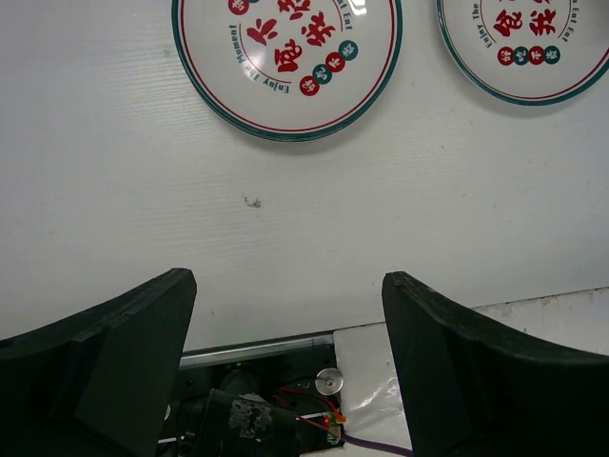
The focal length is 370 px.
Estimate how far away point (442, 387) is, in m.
0.090
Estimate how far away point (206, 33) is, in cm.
32.8
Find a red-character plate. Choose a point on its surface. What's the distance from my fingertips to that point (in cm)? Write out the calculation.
Where the fingertips would meet: pixel (287, 277), depth ~ 14.9 cm
Red-character plate: pixel (290, 70), depth ~ 33.7 cm
Ahead = object depth - fingertip depth = 33.7 - 14.9 = 18.8 cm
Right of the fingertips ~ -0.4 cm
Down from the fingertips ~ -16.6 cm
Distance = sqrt(ahead**2 + right**2 + down**2) = sqrt(18.8**2 + (-0.4)**2 + (-16.6)**2) = 25.1 cm
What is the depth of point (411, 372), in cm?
11.4
